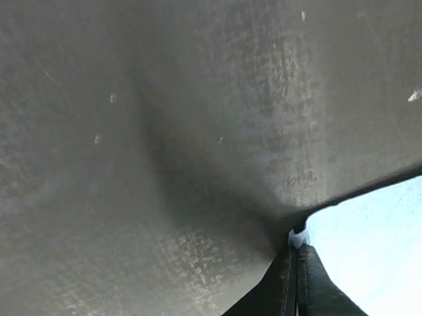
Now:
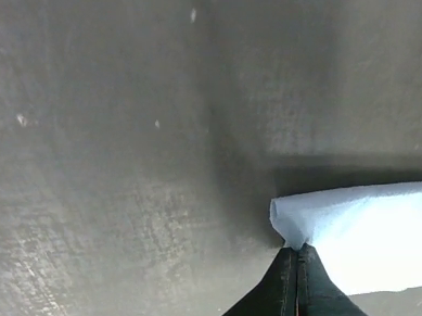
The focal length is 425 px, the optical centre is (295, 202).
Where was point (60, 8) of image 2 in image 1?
[125, 290]
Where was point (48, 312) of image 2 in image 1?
out of view
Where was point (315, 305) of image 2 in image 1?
on the gripper
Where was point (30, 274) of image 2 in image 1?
out of view
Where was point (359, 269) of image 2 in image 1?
out of view
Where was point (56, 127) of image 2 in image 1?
out of view
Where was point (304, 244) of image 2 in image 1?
on the gripper
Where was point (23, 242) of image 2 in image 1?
out of view
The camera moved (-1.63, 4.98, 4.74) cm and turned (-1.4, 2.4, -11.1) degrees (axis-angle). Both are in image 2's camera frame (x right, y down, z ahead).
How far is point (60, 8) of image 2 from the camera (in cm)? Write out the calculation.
Same point in image 1: (125, 290)
Lens distortion: small
Corrected for the turn = (125, 290) rotated by (1.4, -2.4, 11.1) degrees = (92, 244)
Disparity in y = 244 - 8 = 236 px
Pixels from centre = 244 - 202 = 42 px
Depth = (focal length * move down - pixels from centre * move ahead) / disparity = (425 * 4.98 - 42 * 4.74) / 236 = (2116.5 - 199.08) / 236 = 1917.42 / 236 = 8.1 cm
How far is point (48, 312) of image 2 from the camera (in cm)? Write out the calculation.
Same point in image 1: out of view, so can't triangulate
Estimated depth: about 13.7 cm
